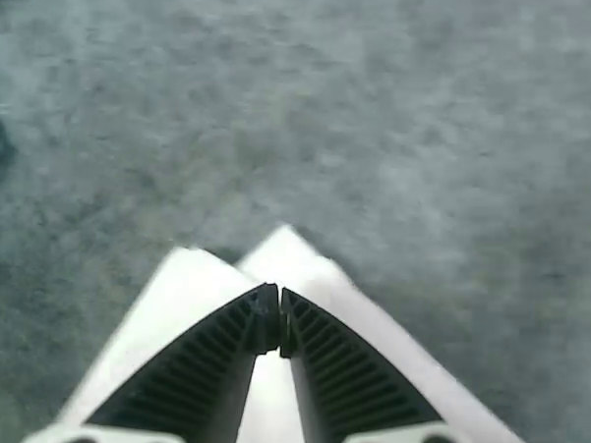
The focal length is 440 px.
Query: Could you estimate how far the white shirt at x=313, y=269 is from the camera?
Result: 15.9cm
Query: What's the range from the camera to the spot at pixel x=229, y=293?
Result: 16.1cm
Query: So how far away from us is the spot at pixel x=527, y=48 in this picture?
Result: 16.5cm
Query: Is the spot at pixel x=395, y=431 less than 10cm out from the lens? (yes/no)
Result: Yes
